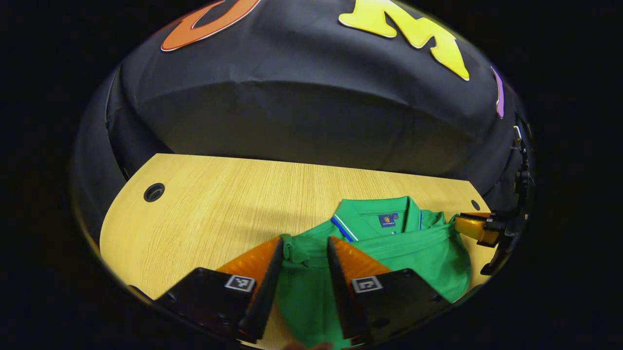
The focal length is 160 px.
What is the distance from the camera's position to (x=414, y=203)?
0.243m

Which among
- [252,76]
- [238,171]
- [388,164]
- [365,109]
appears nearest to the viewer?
[252,76]

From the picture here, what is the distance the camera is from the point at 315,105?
22.6cm

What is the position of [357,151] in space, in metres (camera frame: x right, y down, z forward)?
(0.093, -0.057, 0.296)

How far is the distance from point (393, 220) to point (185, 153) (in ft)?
1.541

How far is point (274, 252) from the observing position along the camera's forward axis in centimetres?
11.6

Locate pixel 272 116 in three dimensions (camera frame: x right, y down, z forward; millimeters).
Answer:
(-63, -115, 239)

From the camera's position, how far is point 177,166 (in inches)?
10.04

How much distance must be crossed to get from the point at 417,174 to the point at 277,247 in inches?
15.50

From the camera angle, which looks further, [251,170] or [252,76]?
[251,170]

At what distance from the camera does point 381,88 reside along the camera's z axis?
0.197m

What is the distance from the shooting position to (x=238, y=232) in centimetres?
17.9

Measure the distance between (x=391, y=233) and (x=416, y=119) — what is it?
0.800 ft

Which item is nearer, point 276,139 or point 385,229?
point 385,229

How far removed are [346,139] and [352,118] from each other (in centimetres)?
4.8

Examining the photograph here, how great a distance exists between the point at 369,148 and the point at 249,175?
0.782 ft

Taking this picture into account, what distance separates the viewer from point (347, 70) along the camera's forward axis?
0.179 m

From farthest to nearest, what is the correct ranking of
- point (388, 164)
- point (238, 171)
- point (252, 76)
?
1. point (388, 164)
2. point (238, 171)
3. point (252, 76)

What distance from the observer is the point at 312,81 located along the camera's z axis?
0.194 meters

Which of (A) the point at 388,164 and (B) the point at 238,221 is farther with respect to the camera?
(A) the point at 388,164

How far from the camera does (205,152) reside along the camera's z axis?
0.292 metres

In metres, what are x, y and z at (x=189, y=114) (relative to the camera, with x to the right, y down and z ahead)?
(-0.244, -0.142, 0.217)

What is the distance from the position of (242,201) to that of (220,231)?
0.064 m
